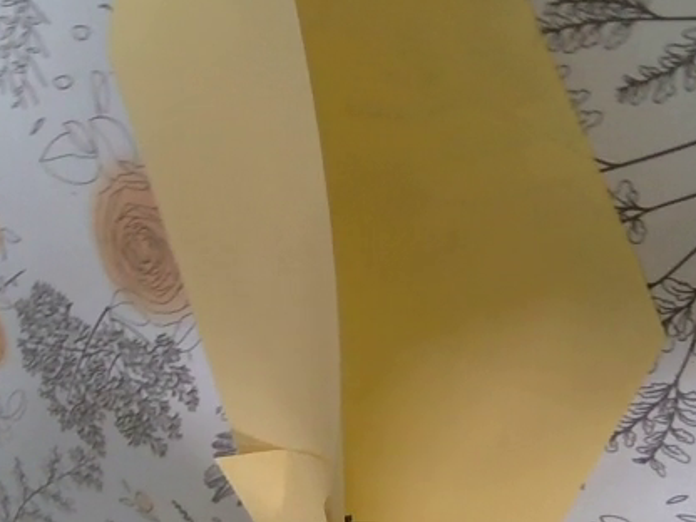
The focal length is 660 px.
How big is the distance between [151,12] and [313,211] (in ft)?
0.194

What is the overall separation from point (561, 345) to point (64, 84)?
0.140m

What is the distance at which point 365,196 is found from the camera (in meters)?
0.125

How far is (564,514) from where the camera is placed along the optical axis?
0.415ft

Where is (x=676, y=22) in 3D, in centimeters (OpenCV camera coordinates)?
(4.7, -3.4, 9.6)

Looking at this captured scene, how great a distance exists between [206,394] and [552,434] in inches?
3.71

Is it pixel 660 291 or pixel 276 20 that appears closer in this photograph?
pixel 660 291

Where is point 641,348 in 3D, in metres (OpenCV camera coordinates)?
(0.050, 0.015, 0.110)

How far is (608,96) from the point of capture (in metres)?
0.103

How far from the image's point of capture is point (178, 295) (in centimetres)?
17.0

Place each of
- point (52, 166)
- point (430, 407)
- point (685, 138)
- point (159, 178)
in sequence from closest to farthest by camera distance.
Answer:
point (685, 138) → point (430, 407) → point (159, 178) → point (52, 166)

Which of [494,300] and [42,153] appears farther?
[42,153]

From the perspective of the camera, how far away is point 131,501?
21.1 centimetres

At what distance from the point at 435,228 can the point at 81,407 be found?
15.0cm

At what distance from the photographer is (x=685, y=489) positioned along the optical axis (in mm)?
112

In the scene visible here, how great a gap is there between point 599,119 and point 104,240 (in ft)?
0.433

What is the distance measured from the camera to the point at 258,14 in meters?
0.132

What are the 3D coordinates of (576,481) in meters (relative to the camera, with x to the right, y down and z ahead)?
(0.044, 0.042, 0.123)

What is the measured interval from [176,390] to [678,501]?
0.127 metres

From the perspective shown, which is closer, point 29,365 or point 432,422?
point 432,422

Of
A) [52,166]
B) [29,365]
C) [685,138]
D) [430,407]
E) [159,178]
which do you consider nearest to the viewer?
[685,138]

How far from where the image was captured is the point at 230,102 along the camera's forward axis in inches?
5.61

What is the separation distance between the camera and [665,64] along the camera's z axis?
0.098 metres
